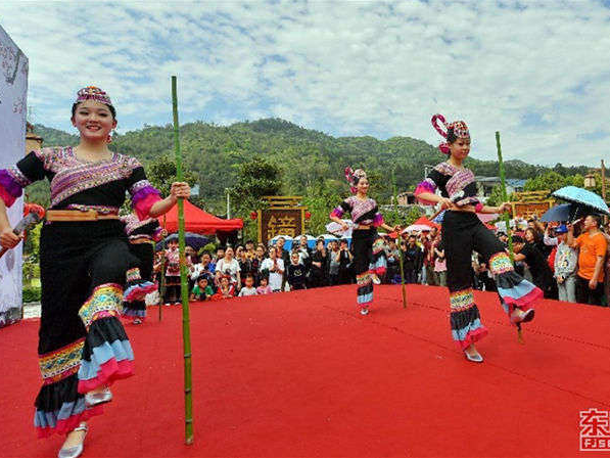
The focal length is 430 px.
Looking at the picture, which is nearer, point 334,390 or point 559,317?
point 334,390

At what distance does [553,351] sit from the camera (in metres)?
3.29

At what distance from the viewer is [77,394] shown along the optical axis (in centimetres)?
219

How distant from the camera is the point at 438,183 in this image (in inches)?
139

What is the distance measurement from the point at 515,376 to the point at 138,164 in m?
2.70

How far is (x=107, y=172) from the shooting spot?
231 cm

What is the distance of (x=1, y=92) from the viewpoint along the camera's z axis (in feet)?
17.8

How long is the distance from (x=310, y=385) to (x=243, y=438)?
2.54ft

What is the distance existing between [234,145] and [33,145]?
4898 centimetres

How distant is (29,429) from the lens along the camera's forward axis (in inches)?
95.3

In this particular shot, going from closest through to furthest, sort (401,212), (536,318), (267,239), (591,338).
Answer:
(591,338)
(536,318)
(267,239)
(401,212)

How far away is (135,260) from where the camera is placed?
2.27m

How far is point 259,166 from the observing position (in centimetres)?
2083

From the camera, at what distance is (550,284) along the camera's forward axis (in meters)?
6.02

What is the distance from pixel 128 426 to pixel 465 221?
2675mm

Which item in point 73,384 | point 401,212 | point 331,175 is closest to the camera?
point 73,384

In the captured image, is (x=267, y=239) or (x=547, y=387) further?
(x=267, y=239)

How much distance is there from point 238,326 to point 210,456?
10.6 feet

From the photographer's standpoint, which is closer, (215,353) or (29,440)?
(29,440)

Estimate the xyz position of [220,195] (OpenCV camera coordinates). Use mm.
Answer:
(-9003, -3539, 46150)

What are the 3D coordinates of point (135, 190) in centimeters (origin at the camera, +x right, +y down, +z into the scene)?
(-93, -21, 239)

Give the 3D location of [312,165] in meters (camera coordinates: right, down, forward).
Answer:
(0.88, -7.64, 51.41)

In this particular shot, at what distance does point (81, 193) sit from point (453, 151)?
8.94 feet
